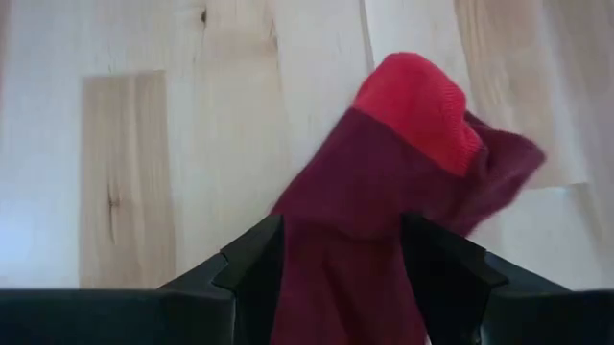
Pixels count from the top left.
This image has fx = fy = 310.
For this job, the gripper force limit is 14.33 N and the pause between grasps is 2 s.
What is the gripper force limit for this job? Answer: The gripper force limit is 14.33 N.
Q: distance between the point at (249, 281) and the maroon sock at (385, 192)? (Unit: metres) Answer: 0.075 m.
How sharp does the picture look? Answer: soft and a bit blurry
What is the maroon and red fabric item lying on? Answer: a light wooden surface
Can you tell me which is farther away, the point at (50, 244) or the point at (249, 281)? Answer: The point at (50, 244).
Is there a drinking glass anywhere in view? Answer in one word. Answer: No
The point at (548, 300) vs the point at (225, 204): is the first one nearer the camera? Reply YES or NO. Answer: YES.
